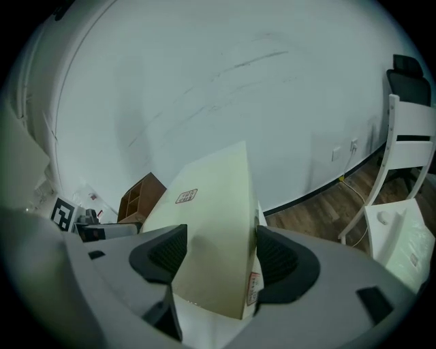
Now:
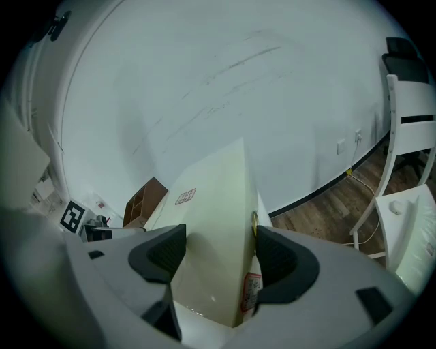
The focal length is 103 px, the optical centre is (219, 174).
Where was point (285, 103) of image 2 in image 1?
[286, 108]
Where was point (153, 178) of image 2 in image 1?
[150, 173]
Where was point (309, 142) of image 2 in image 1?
[305, 147]
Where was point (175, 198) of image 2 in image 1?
[175, 196]
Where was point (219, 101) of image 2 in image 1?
[221, 100]
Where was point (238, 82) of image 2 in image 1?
[242, 83]
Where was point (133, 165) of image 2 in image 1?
[128, 159]
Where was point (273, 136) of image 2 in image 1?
[271, 139]
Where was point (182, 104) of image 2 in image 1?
[183, 100]
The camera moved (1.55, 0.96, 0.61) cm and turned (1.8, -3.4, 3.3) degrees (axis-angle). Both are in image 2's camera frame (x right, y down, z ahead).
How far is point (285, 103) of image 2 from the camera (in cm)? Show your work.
Match in image 1: (286, 108)
Lens distortion: too large to triangulate
Estimated depth ≈ 38.6 cm
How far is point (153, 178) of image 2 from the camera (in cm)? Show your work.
Match in image 1: (150, 173)
Lens distortion: too large to triangulate
Estimated depth ≈ 36.1 cm
